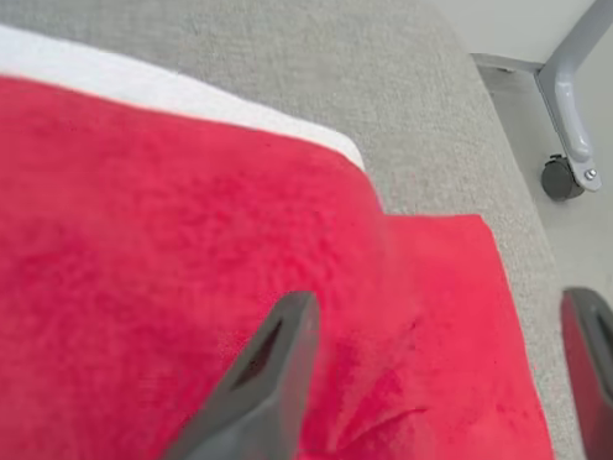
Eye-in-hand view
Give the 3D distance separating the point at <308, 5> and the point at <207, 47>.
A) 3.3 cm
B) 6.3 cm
B
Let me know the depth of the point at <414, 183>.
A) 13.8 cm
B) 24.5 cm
B
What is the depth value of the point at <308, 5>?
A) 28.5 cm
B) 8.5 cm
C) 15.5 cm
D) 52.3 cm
A
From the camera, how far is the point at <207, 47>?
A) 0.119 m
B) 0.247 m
B
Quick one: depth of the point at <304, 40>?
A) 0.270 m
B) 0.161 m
A
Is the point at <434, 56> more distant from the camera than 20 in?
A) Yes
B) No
B
